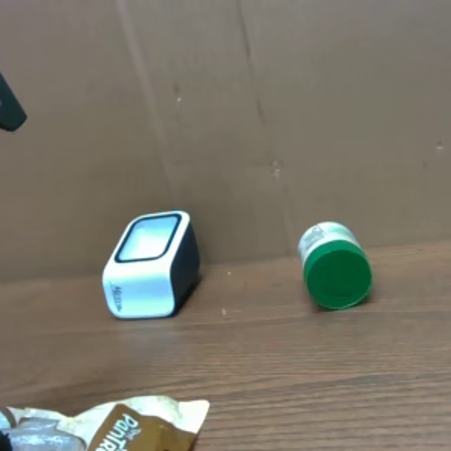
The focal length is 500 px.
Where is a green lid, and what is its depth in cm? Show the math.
Location: (335, 268)
Opposite edges: (337, 240), (337, 308)
Size in the image = 308 - 240 = 68 px
Physical size ≈ 7.0 cm
Depth = focal length · physical size / size in the image = 500 · 7.0 / 68 = 51.5 cm
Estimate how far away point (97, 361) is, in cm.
51.7
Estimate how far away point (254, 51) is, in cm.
55.7
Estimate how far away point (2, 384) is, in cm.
51.3
